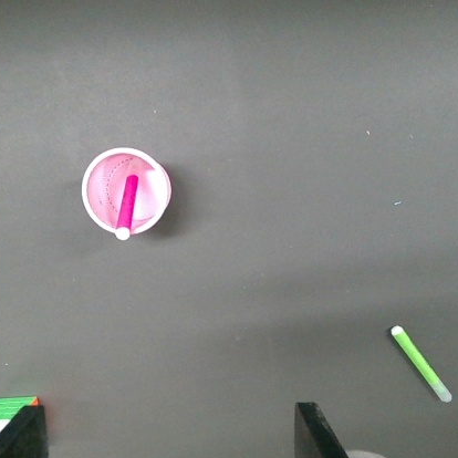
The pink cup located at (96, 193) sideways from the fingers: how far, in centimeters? 10.7 centimeters left
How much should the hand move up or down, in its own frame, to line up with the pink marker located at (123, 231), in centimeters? 7.7 centimeters up
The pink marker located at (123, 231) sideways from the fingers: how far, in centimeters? 6.8 centimeters left
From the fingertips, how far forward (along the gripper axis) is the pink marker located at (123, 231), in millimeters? 284 millimeters
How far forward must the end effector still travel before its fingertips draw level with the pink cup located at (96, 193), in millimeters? 337 millimeters
